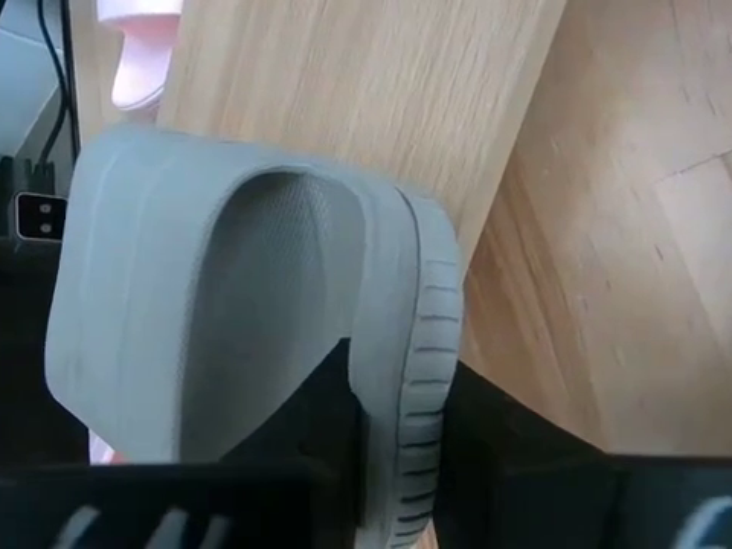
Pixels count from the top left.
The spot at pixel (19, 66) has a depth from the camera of 2.76 m.
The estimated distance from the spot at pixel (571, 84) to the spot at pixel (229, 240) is 0.13 m.
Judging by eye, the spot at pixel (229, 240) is 0.12 m from the camera.
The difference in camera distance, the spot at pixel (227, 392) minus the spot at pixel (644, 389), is -0.02 m.
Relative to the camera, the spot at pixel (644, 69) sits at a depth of 0.16 m.
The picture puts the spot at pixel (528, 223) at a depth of 0.18 m.
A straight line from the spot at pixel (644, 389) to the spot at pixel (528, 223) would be 0.06 m long.
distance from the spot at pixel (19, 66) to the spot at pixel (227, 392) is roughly 3.53 m
